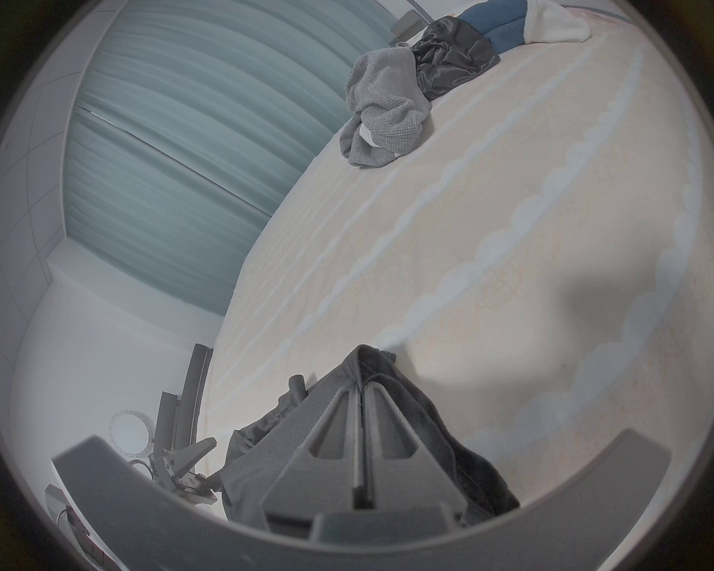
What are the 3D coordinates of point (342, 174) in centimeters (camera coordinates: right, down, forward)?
(-2.8, -22.0, 34.9)

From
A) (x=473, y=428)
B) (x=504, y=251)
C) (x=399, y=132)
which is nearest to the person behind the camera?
(x=473, y=428)

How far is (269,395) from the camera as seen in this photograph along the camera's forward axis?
20.4 cm

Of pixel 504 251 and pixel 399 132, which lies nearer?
pixel 504 251

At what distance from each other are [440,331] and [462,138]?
0.574ft

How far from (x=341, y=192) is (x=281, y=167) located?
1.21 metres

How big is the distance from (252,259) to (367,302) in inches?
38.04

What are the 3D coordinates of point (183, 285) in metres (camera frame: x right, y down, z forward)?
(-1.945, -0.006, 1.713)

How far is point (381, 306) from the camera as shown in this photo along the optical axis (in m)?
0.14

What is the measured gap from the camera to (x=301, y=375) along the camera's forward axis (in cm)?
15.5

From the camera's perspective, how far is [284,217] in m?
0.68

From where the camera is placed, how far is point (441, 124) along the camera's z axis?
17.3 cm

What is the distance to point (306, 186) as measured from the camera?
2.092 ft

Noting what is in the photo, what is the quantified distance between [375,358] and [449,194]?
0.12 m

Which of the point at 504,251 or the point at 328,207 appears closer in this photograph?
the point at 504,251

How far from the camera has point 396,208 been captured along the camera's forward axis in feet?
0.55

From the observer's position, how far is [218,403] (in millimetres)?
404

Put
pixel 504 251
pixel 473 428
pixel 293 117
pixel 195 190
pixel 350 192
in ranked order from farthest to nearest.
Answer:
1. pixel 195 190
2. pixel 293 117
3. pixel 350 192
4. pixel 504 251
5. pixel 473 428

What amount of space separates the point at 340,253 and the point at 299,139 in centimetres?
131.4

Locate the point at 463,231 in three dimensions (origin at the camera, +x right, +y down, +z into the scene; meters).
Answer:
(0.066, -0.034, 0.108)

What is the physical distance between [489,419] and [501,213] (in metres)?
0.11

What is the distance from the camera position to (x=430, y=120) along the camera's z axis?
0.20 metres

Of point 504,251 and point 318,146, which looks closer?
point 504,251
